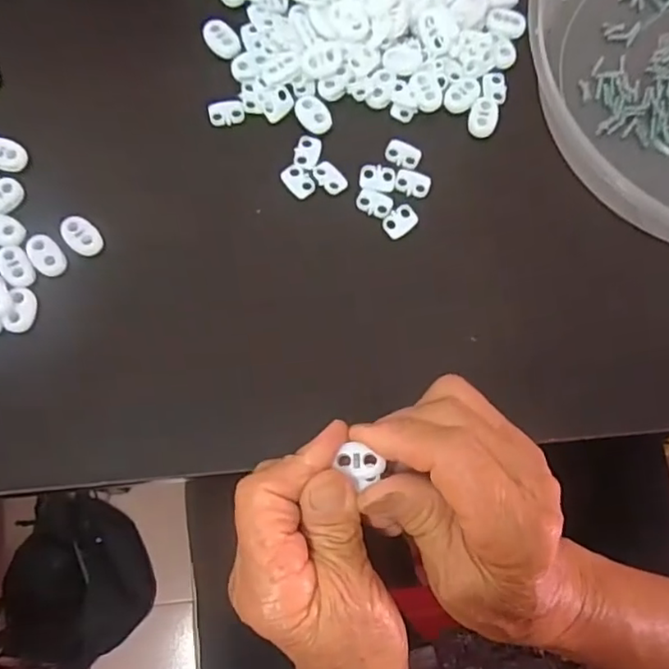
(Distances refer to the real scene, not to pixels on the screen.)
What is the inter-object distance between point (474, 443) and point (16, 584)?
993mm

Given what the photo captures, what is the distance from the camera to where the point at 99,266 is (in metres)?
0.331

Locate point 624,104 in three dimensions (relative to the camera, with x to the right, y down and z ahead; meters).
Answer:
(0.163, -0.123, 0.364)

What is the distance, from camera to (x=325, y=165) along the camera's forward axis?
0.348 metres

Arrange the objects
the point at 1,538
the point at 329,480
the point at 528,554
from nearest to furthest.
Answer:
the point at 528,554 → the point at 329,480 → the point at 1,538

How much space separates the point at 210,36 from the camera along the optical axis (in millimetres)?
372

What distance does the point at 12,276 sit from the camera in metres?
0.318

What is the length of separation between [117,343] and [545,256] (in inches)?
9.34

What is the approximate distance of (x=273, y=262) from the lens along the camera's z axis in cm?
34.2

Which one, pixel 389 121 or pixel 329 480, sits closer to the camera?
pixel 329 480

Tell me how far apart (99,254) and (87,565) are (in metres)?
0.779

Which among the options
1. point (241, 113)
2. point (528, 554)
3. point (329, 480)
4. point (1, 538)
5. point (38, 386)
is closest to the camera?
point (528, 554)

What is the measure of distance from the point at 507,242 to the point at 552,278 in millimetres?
32

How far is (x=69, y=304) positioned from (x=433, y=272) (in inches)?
7.57

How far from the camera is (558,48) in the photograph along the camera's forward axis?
14.87 inches

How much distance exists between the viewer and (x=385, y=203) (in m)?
0.341

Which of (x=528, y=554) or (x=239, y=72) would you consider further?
(x=239, y=72)

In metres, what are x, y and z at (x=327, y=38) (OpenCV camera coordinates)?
(-0.002, -0.151, 0.363)

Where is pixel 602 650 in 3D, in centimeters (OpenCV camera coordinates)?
(11.6, 13.6, 23.4)

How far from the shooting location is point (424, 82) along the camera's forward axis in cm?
36.1

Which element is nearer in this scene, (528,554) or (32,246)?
(528,554)

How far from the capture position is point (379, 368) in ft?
1.100

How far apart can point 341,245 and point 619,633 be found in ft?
0.765
